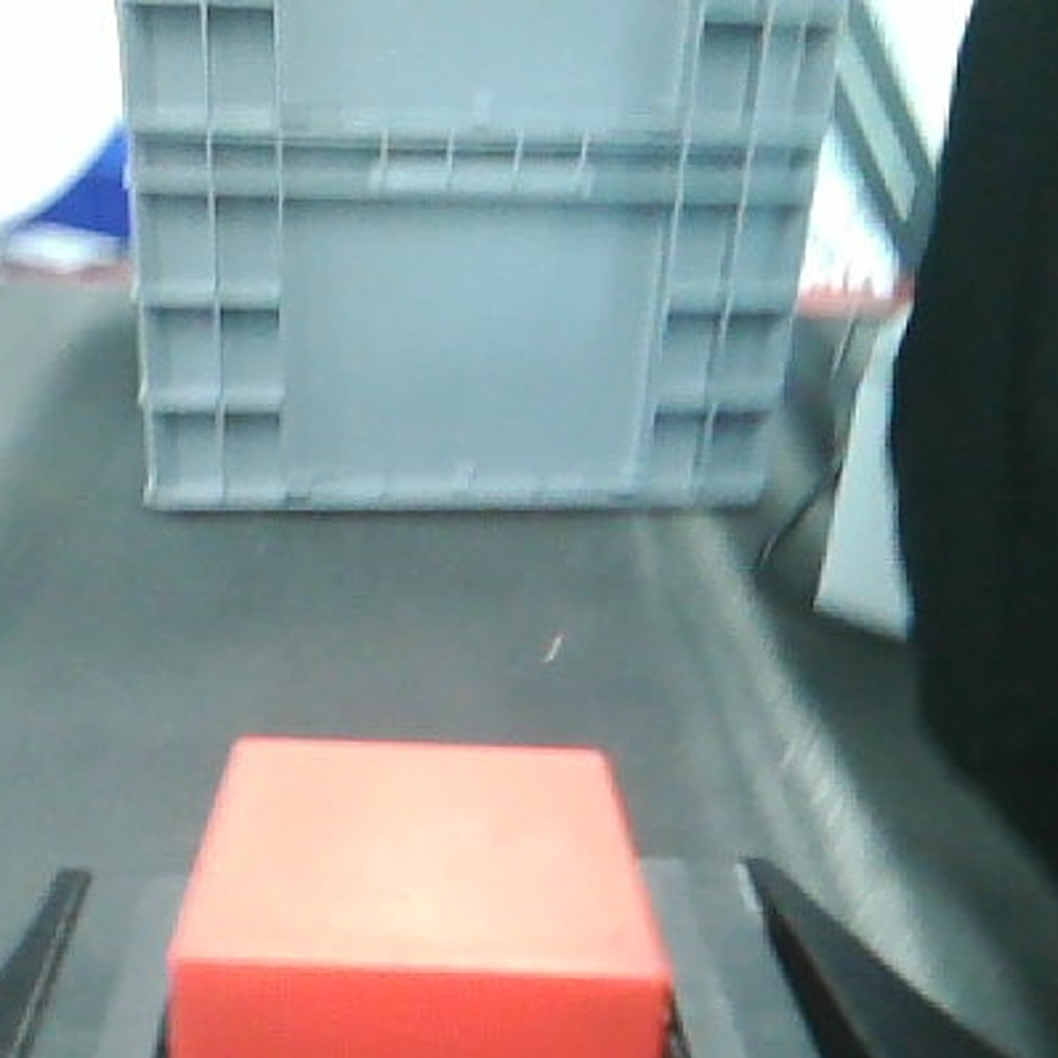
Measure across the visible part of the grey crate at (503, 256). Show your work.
Actual span: about 38.6 cm
Opposite edges: (134, 256), (801, 256)
Span in pixels = 801 - 134 = 667 px
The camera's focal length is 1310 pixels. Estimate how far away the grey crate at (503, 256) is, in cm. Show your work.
Depth = focal length * actual span / span in pixels = 1310 * 38.6 / 667 = 75.8 cm
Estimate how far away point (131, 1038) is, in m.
0.103
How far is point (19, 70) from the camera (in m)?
1.242
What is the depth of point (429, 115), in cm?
74.3
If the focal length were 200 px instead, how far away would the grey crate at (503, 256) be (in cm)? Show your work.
Depth = focal length * actual span / span in pixels = 200 * 38.6 / 667 = 11.6 cm
